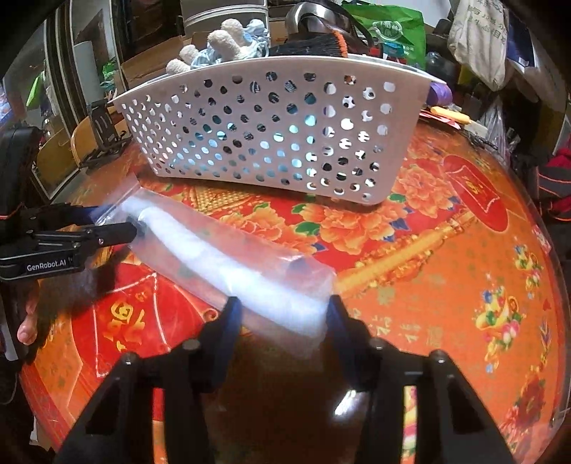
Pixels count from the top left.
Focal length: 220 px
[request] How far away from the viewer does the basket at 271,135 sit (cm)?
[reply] That's 14 cm.
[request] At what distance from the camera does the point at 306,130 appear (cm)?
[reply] It's about 13 cm away.
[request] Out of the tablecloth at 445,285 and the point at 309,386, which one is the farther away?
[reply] The tablecloth at 445,285 sits farther back.
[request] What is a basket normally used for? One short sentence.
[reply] It is used for holding and carrying things.
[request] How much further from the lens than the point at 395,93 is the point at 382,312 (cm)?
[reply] Looks like 4 cm.
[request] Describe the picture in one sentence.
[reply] Dark gripper fingers reach toward a clear plastic-wrapped white item on a table with a shiny orange and red floral cover, near a white perforated basket full of things.
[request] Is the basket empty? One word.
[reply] No
